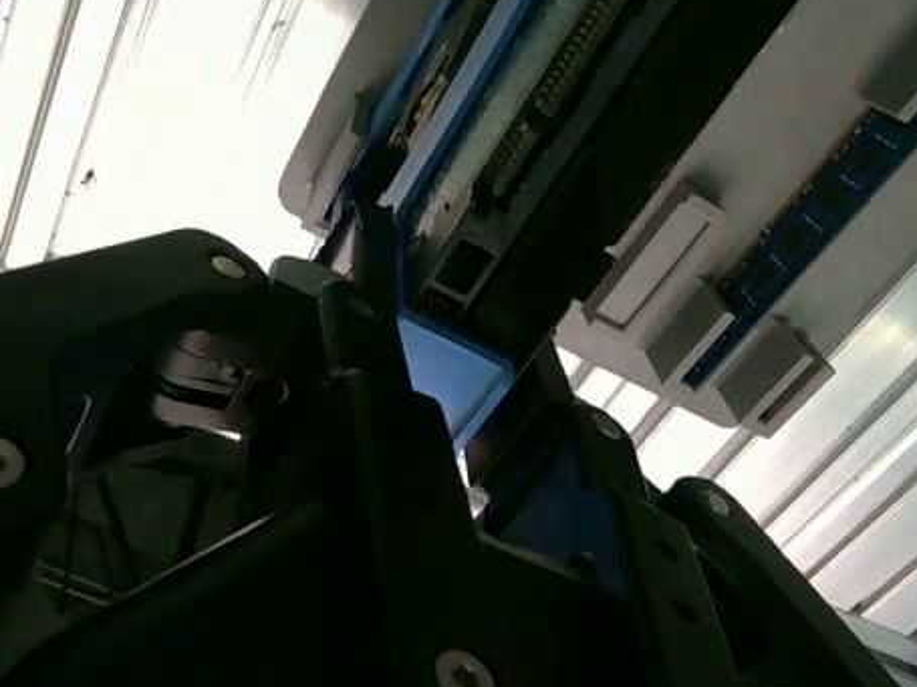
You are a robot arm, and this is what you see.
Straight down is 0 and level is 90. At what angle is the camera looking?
31°
